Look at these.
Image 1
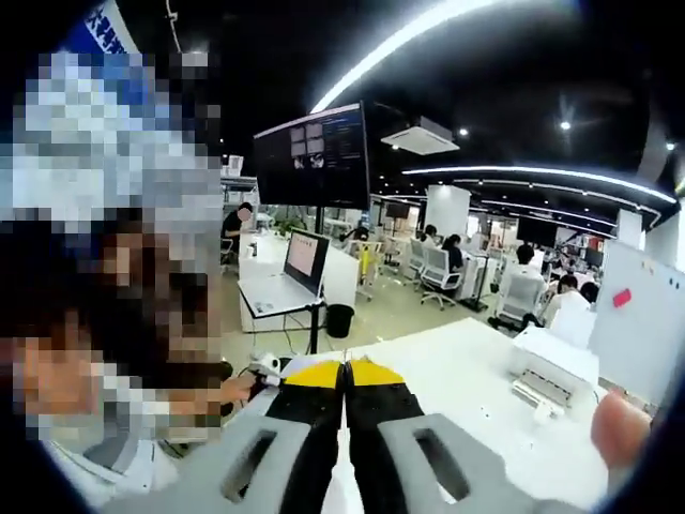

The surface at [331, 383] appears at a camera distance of 0.08 metres.
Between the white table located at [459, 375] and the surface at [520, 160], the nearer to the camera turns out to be the white table located at [459, 375].
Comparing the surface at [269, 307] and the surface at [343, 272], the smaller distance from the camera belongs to the surface at [269, 307].
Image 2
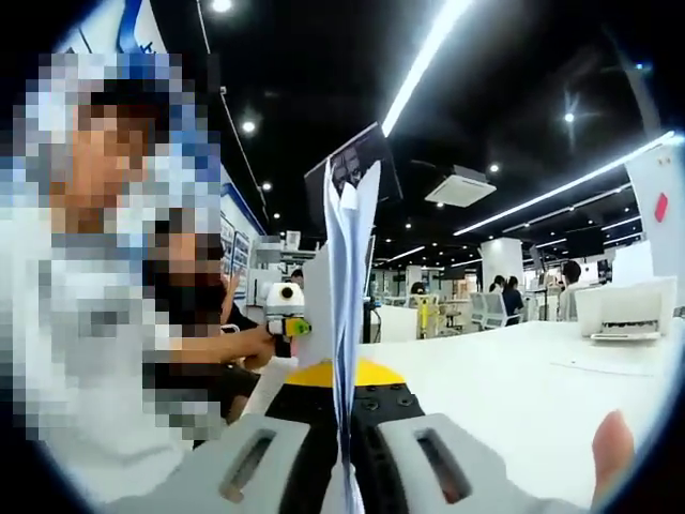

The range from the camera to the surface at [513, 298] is 2.42 metres.
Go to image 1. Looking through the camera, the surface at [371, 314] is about 2.83 metres away.
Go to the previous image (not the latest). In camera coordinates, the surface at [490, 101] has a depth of 1.72 metres.
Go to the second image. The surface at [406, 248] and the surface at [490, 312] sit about 2.70 metres from each other.
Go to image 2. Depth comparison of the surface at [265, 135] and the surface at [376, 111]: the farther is the surface at [265, 135].
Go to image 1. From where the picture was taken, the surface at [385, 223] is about 5.19 metres away.
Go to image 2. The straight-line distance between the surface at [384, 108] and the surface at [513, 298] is 2.93 metres.
